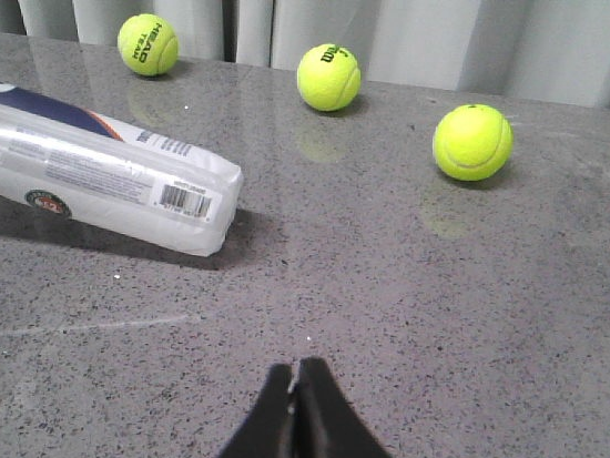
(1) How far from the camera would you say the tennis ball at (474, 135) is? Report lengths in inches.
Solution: Roughly 18.3 in.
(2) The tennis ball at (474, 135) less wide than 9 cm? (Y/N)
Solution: Y
